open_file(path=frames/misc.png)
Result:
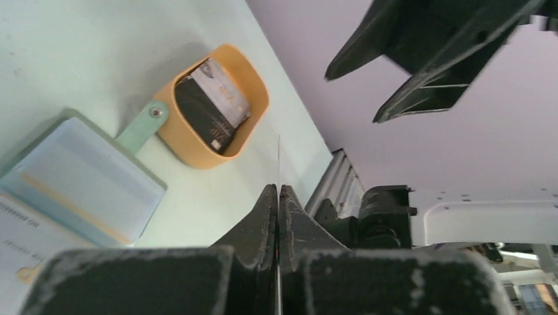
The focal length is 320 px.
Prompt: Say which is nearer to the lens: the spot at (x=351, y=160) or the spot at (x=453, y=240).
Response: The spot at (x=453, y=240).

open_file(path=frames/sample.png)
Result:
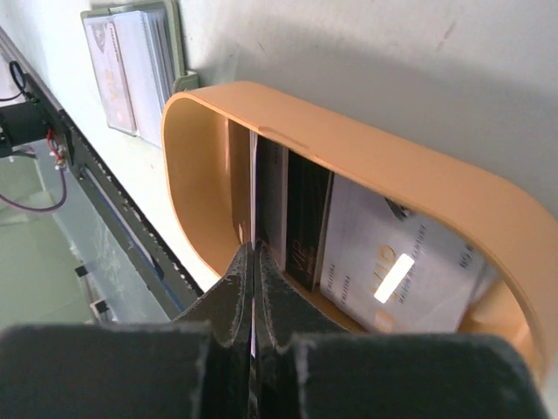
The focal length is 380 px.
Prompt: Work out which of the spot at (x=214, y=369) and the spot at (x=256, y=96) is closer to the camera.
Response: The spot at (x=214, y=369).

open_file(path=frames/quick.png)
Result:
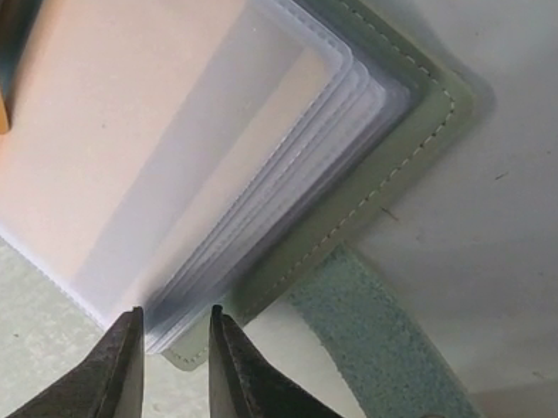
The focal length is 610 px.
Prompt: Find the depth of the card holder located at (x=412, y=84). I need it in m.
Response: 0.113 meters.

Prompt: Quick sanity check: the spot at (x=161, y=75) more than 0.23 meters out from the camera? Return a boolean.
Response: False

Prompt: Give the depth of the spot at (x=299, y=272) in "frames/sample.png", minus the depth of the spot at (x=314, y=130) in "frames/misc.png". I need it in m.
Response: -0.461 meters.

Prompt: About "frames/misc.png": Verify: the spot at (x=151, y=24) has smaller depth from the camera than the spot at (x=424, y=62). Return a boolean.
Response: False

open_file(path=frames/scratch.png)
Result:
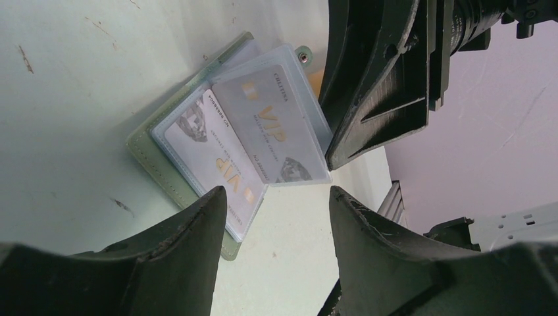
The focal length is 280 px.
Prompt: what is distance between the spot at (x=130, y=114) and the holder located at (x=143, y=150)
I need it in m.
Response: 0.020 meters.

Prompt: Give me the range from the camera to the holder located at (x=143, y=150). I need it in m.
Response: 0.147 meters.

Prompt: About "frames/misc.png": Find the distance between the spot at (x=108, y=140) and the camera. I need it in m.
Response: 0.258 meters.

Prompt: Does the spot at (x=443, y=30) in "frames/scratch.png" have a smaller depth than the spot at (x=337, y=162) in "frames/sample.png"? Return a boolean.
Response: False

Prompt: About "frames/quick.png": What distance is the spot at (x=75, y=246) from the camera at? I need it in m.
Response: 0.143 meters.

